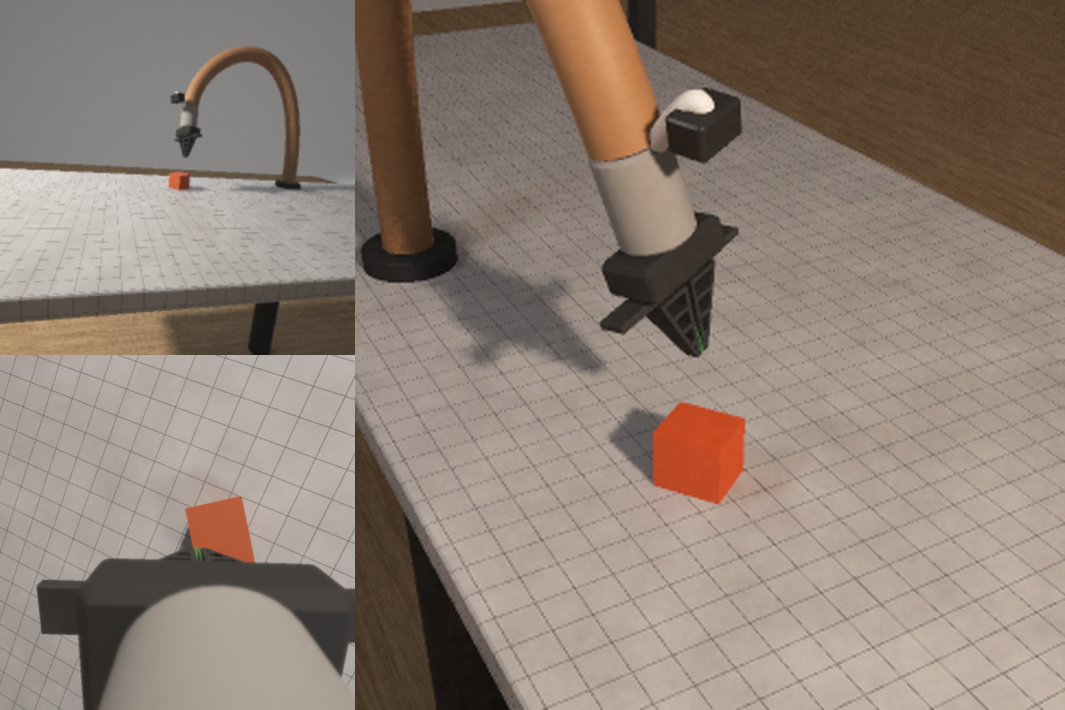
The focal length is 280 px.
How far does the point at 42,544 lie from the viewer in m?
0.298

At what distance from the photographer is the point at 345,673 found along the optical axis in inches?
9.24

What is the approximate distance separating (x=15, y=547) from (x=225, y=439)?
0.249m

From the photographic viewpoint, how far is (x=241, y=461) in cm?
24.3

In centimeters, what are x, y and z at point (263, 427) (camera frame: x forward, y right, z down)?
(23.7, 7.4, -9.0)

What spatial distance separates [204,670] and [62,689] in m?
0.333

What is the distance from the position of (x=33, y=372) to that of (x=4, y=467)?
103 mm

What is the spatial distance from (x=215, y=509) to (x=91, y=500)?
0.137m

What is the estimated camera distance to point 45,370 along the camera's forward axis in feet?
0.928

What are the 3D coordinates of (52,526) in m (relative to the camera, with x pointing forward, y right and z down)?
(0.294, -0.132, -0.006)

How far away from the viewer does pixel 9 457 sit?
0.986 ft

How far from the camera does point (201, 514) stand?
210 millimetres

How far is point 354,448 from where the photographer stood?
0.221 metres

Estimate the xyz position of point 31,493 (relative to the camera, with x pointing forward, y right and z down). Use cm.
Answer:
(29.7, -15.6, -4.2)

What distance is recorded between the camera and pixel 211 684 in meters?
0.036

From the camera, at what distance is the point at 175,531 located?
10.32 inches
